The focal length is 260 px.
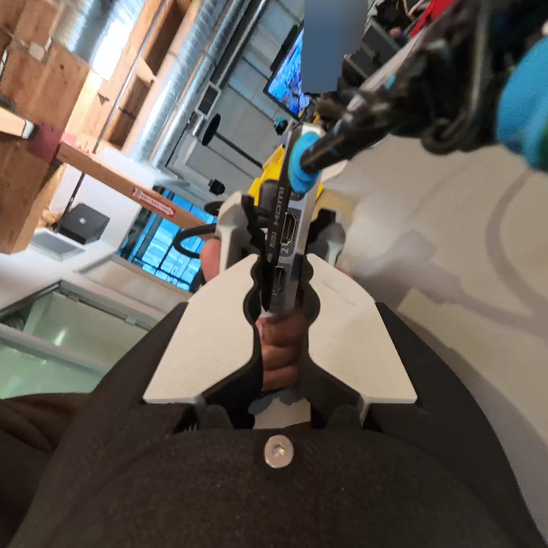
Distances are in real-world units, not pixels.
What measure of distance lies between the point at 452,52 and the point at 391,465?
0.088 meters

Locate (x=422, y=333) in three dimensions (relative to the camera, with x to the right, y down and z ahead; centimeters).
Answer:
(8.5, 3.4, 14.2)

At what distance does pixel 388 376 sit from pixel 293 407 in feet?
0.559

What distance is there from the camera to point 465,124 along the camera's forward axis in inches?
2.29

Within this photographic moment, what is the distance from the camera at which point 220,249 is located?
166 millimetres

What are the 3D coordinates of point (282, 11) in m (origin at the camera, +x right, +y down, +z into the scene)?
(0.189, -5.017, 4.911)

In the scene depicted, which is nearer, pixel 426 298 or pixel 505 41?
pixel 505 41

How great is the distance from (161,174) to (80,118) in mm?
2047

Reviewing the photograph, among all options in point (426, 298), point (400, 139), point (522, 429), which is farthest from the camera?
point (400, 139)

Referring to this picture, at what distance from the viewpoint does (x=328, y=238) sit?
0.483 ft

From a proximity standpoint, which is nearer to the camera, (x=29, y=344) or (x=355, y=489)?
(x=355, y=489)

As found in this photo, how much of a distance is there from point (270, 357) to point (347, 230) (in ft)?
0.568

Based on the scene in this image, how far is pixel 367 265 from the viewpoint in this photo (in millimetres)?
223

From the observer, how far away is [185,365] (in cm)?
7.2

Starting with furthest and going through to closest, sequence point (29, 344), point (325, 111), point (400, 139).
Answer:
point (29, 344) > point (400, 139) > point (325, 111)

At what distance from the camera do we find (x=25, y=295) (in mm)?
2448

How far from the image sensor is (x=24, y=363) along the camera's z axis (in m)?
2.206

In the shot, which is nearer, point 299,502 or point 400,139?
point 299,502

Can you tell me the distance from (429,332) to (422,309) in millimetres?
16

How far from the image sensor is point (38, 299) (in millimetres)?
2781

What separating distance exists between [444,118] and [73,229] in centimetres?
460.4

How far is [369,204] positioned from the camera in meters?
0.277

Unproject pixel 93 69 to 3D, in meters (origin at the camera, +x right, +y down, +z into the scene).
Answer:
(-1.363, -1.553, 2.019)
